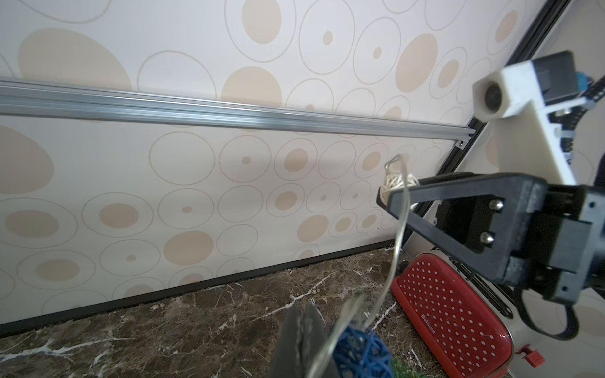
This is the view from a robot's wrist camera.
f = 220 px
1. How big is the depth gap between the surface at [162, 230] and the surface at [98, 143]? Tell me briefly.
The surface at [162, 230] is farther by 5.3 inches.
2. Work out how far the surface at [291, 28] is from the surface at [98, 143]. Tell me briefly.
I'd say 13.1 inches.
3. Where along the depth axis is the surface at [372, 7], counting from the camera? Tell me briefly.
It's roughly 14.7 inches from the lens.
4. How much distance lies between the surface at [517, 178] and the surface at [372, 7], point to point? Tell me briefly.
Best guess: 14.4 inches.
5. Let me know the depth of the surface at [517, 178]. Tell me briefly.
5.3 inches, roughly.
6. the depth at the surface at [467, 161]? Tell me briefly.
27.5 inches, roughly.
7. How far does the surface at [61, 265] lie from the point of view of this shot? Tell me briefly.
Maybe 16.3 inches.
8. Looking at this photo, what's the depth of the surface at [291, 28]? Tell me briefly.
Estimated at 13.5 inches.
